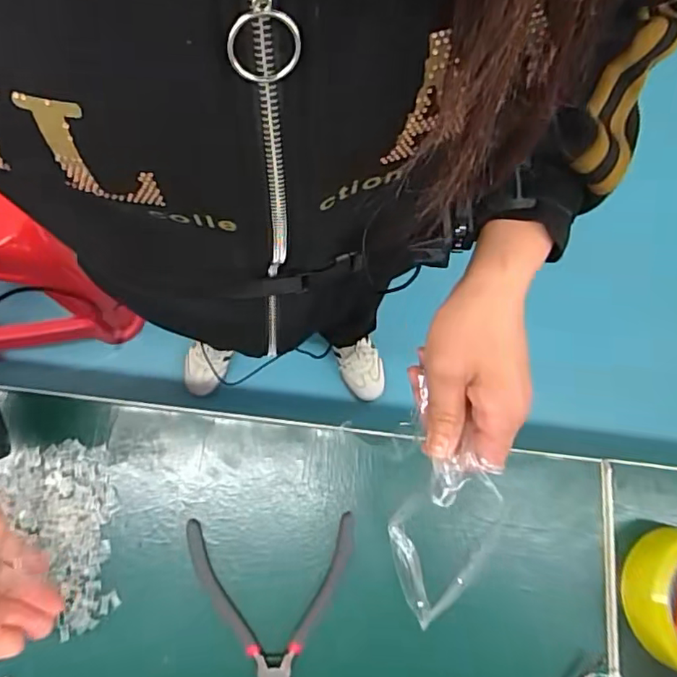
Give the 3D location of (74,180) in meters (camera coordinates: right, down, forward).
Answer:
(-0.100, -0.060, 0.196)

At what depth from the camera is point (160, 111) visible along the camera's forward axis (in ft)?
0.54

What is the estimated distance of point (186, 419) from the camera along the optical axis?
476 millimetres

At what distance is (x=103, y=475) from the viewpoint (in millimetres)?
456

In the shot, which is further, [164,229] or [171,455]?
[171,455]

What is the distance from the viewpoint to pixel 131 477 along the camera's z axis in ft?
1.51

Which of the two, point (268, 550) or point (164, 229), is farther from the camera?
point (268, 550)

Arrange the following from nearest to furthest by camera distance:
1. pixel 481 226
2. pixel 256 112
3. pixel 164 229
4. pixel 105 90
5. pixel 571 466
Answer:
pixel 105 90 < pixel 256 112 < pixel 164 229 < pixel 481 226 < pixel 571 466

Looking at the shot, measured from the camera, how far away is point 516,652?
1.542ft

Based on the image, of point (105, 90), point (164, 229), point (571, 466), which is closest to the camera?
point (105, 90)

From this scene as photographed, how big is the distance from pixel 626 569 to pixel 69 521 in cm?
44.5

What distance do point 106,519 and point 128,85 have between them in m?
0.39

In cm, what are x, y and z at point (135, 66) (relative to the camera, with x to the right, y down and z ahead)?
(-6.3, -8.3, 15.7)

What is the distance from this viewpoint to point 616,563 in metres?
0.49

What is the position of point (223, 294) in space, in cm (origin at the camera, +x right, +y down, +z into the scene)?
(-8.1, -3.2, 37.1)

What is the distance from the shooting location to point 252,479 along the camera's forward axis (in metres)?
0.47

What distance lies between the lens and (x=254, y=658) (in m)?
0.44

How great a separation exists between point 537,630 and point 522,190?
0.35m

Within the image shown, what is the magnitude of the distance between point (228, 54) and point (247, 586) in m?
0.41

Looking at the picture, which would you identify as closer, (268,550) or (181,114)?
(181,114)

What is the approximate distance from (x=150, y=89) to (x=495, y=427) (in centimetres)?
25.6

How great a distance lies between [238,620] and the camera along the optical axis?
448 millimetres

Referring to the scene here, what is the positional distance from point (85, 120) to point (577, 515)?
47.0cm
